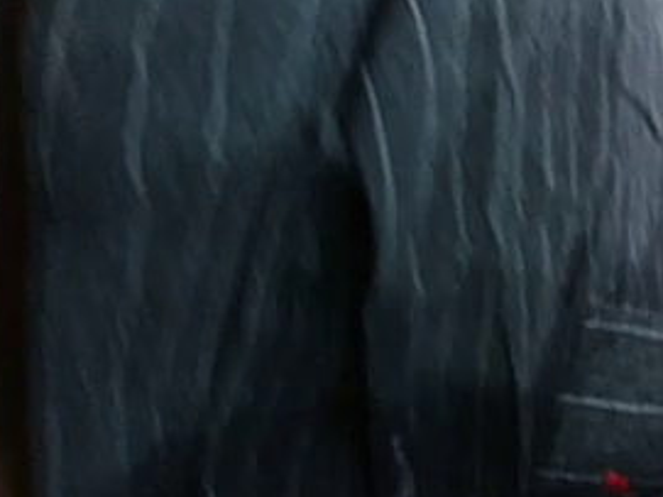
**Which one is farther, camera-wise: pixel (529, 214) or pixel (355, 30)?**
pixel (529, 214)

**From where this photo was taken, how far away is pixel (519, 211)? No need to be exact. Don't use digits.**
seventeen centimetres

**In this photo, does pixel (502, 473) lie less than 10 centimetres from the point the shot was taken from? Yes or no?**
no

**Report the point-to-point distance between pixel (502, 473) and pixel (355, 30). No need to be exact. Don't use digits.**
ten centimetres

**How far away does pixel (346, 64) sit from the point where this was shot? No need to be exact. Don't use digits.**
fourteen centimetres

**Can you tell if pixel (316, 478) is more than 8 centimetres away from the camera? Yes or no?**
yes

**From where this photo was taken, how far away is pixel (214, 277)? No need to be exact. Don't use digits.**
thirteen centimetres

